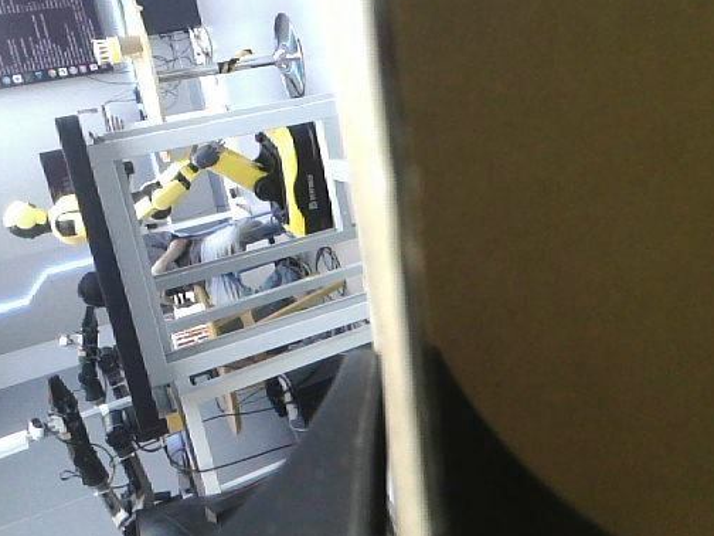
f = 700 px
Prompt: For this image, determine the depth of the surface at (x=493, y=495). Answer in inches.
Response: 3.0

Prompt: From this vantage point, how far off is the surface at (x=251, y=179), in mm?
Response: 3744

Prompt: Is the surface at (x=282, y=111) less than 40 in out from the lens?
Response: no

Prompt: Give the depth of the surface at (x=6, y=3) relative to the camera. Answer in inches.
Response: 216.0

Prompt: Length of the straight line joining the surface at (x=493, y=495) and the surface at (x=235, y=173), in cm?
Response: 374.2

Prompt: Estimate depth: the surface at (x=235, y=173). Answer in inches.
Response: 146.5

